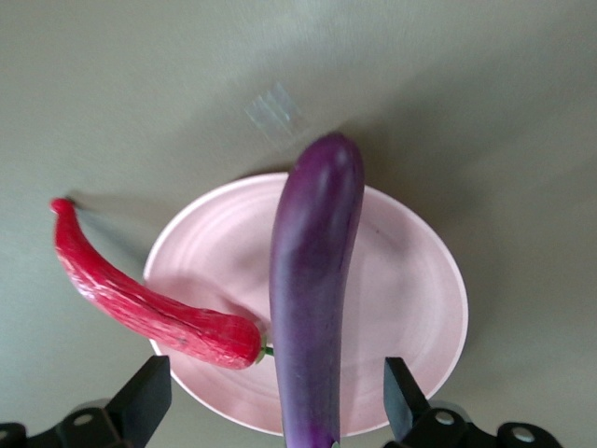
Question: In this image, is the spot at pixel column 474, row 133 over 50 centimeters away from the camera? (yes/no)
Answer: no

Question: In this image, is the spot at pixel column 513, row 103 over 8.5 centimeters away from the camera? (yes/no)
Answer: yes

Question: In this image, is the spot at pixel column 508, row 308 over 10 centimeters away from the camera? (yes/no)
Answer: yes

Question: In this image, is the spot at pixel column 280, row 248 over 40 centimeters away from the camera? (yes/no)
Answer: no

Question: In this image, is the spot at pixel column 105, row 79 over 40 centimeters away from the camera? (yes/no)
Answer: no

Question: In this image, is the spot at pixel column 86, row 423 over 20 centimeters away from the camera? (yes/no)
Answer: no

